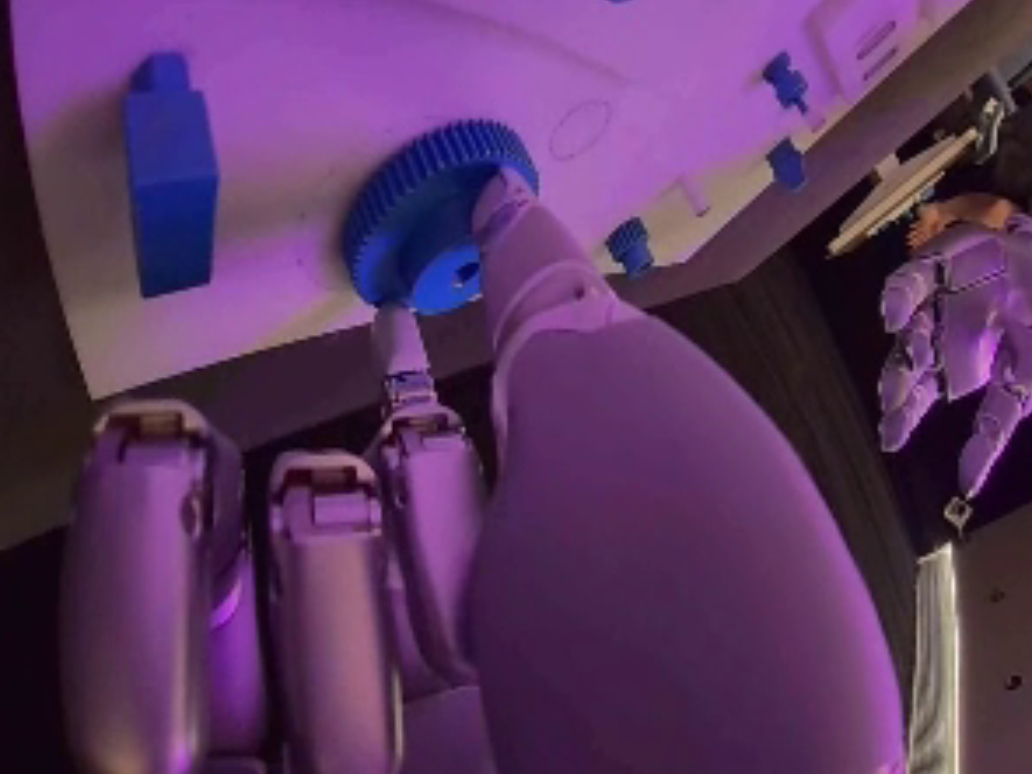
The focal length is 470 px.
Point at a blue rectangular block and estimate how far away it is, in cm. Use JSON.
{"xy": [169, 166], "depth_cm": 5.0}
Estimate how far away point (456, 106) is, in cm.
10.4
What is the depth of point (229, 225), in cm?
9.2
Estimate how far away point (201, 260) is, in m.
0.063
